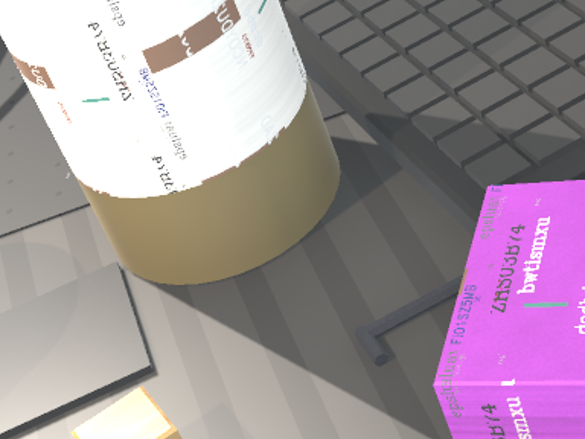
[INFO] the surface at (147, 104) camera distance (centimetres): 44.0
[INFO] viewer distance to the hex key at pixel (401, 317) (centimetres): 43.9
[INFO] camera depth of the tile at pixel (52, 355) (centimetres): 47.9
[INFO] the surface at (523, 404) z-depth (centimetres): 37.3
